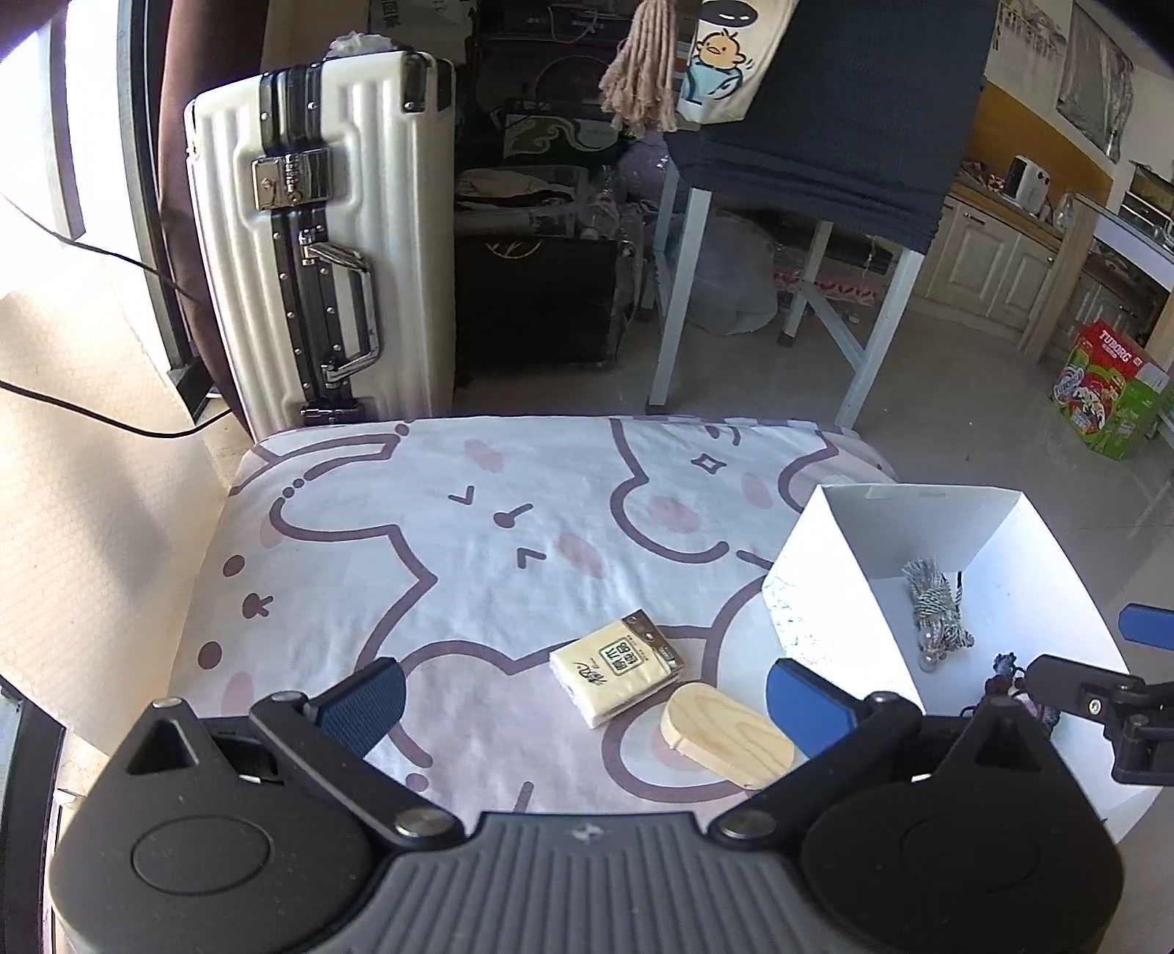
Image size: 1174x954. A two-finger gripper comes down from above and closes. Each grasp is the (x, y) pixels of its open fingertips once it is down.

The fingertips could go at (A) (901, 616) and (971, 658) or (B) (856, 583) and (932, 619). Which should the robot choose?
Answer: A

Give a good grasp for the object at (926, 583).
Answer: [[903, 616], [964, 618]]

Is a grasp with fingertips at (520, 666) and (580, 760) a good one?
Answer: No

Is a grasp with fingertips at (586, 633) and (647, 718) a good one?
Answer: Yes

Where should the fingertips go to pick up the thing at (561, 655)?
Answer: [[554, 641], [616, 742]]

